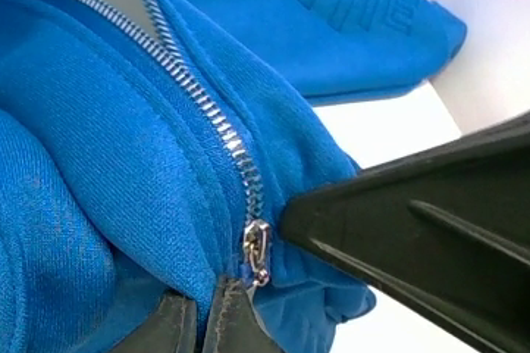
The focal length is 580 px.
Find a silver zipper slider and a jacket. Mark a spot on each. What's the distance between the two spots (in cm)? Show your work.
Silver zipper slider: at (257, 240), depth: about 15.6 cm
Jacket: at (47, 86), depth: about 15.6 cm
Gap in the image plane: about 7.1 cm
Depth gap = 15.6 - 15.6 = 0.0 cm
Straight-line distance = sqrt(gap in the image plane^2 + depth gap^2) = sqrt(7.1^2 + 0.0^2) = 7.1 cm
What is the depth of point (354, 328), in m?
0.457
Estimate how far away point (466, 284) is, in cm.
14.9
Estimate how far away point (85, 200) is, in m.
0.143
